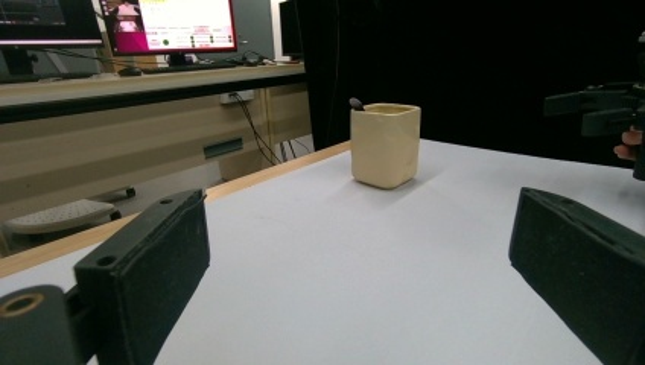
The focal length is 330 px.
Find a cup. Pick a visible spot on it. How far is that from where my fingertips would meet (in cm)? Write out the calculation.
Where the fingertips would meet: pixel (351, 204), depth ≈ 11.4 cm
Cup: pixel (385, 125), depth ≈ 43.6 cm
Ahead = object depth − fingertip depth = 43.6 − 11.4 = 32.2 cm
Right of the fingertips ≈ 7.3 cm
Down from the fingertips ≈ -8.3 cm
Straight-line distance = √(ahead² + right² + down²) = √(32.2² + 7.3² + (-8.3)²) = 34.0 cm
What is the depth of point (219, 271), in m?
0.319
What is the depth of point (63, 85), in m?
1.094
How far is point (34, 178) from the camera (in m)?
1.128
